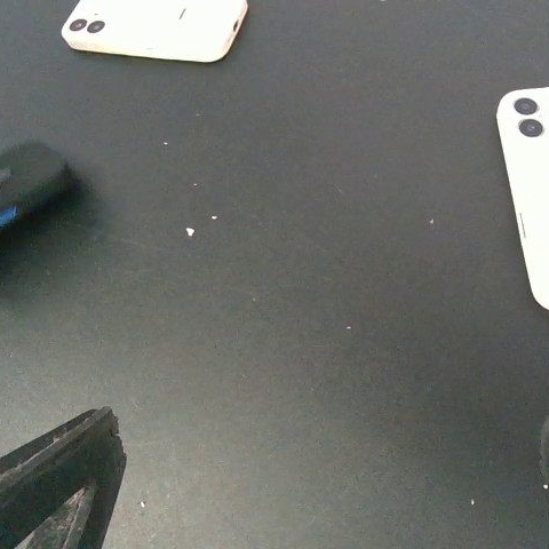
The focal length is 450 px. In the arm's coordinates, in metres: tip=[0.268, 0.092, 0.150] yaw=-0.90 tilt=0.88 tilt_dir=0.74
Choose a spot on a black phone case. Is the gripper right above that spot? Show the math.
Black phone case: at (20, 180)
Where the gripper would land: (354, 458)
Offset right in the image ≈ -0.218 m
Offset up in the image ≈ 0.171 m
Image right, in the arm's axes = (cos(yaw), sin(yaw)) = (cos(-0.90), sin(-0.90)) = (0.622, -0.783)
Image up, in the arm's axes = (-sin(yaw), cos(yaw)) = (0.783, 0.622)
Move = offset right × image right + offset up × image up = -0.218 × (0.622, -0.783) + 0.171 × (0.783, 0.622) = (-0.002, 0.277) m
Goal = tip + move = (0.268, 0.092) + (-0.002, 0.277) = (0.266, 0.369) m
Distance to move = √((-0.002)² + 0.277²) = 0.277 m
Lined up (within 0.02 m)? 0.277 ≥ 0.02, so no
